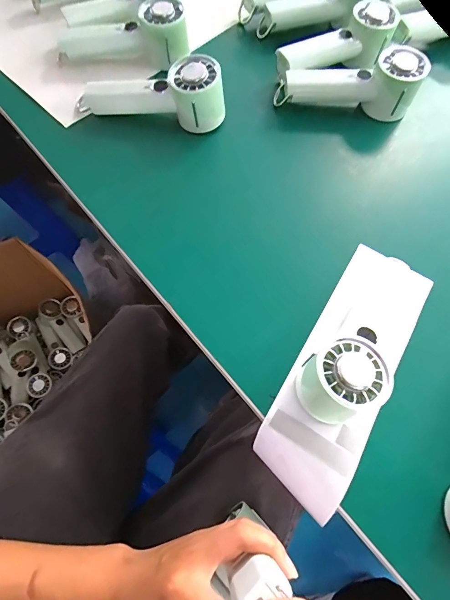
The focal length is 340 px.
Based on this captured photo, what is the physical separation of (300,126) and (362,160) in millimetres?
107

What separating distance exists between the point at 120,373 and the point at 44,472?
150 mm

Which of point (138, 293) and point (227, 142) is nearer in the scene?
point (227, 142)

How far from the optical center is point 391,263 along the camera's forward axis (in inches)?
15.21

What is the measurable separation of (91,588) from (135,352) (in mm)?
294

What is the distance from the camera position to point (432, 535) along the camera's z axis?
0.954ft

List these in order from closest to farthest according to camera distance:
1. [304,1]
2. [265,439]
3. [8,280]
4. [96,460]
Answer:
1. [265,439]
2. [96,460]
3. [304,1]
4. [8,280]

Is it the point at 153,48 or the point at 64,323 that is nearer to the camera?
the point at 153,48

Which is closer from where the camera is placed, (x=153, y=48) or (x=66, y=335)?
(x=153, y=48)

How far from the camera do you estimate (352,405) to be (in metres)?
0.272

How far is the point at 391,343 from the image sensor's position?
0.355 metres

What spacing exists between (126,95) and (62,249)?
0.810 meters

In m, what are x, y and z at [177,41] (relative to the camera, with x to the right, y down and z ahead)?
(-0.070, -0.379, 0.502)

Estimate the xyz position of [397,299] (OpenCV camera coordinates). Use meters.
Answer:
(0.188, -0.001, 0.374)

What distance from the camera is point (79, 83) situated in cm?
46.0

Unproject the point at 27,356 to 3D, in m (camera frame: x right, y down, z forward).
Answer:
(-0.496, 0.141, 0.858)

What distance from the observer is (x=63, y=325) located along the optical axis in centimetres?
98.1

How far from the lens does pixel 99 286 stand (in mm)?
1037

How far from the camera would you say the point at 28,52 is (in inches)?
19.76

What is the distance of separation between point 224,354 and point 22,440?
388 mm

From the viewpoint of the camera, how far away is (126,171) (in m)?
0.513

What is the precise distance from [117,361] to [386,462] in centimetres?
37.3

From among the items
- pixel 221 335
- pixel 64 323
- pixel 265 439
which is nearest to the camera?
pixel 265 439
